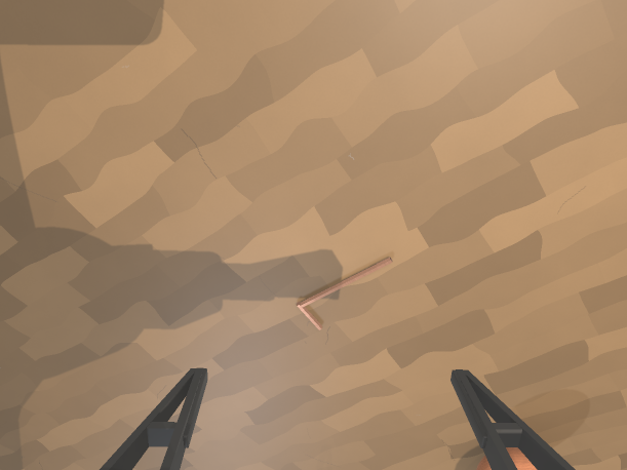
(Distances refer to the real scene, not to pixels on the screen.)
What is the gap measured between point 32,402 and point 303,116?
30.6cm

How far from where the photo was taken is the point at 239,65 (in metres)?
0.204

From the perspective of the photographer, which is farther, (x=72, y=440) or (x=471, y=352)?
(x=72, y=440)

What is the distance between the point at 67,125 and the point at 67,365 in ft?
0.598

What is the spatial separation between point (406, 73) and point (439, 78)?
0.050 ft

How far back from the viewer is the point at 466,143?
22.0cm

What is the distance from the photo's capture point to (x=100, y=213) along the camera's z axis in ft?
0.819

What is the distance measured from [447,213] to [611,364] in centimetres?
16.6

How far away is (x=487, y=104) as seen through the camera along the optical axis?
0.210 meters

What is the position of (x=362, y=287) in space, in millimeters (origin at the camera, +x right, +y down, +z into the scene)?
(29, 32, 271)

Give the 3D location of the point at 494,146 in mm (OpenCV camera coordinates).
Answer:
(88, -43, 221)

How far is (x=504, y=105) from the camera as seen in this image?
21.0 cm

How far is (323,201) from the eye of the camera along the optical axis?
0.240 metres

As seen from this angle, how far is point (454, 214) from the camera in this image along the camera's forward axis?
0.793ft

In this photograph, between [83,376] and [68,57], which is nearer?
[68,57]

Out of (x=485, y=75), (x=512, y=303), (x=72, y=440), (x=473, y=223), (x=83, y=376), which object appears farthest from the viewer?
(x=72, y=440)

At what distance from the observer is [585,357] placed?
0.967ft
